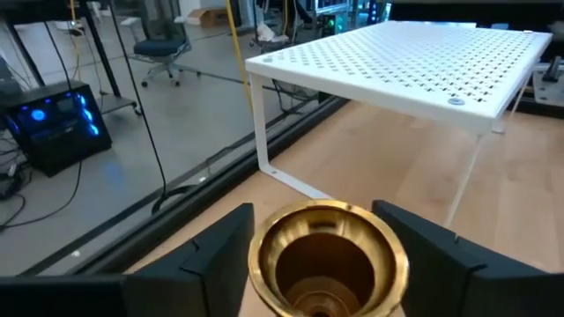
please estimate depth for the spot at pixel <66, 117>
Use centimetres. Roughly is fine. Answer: 184 centimetres
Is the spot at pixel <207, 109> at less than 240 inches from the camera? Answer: Yes
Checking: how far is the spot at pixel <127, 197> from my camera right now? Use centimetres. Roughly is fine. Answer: 164 centimetres
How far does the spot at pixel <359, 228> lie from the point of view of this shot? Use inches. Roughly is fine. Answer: 3 inches
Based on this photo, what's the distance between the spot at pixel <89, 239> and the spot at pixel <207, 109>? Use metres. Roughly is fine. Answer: 1.53 metres
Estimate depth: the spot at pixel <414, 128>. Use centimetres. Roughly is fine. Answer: 44 centimetres
